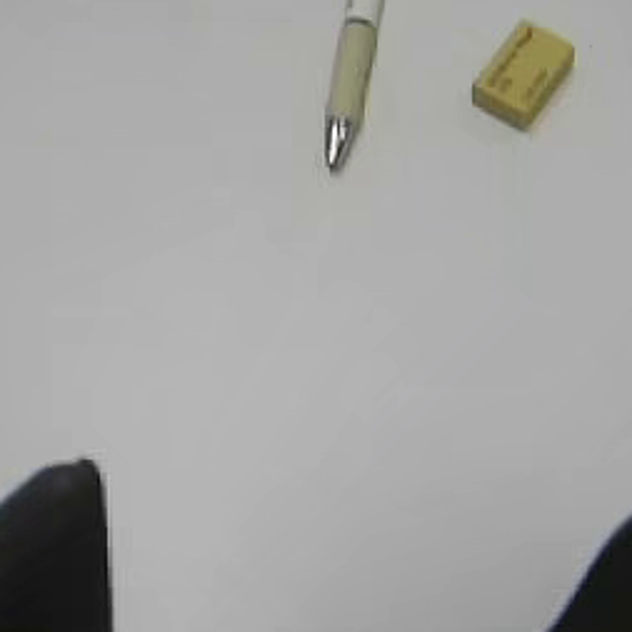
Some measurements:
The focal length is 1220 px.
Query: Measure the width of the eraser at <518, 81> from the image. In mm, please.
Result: About 22 mm.
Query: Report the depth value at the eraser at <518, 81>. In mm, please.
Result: Estimated at 377 mm.
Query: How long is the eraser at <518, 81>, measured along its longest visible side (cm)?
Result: It's 3.1 cm long.
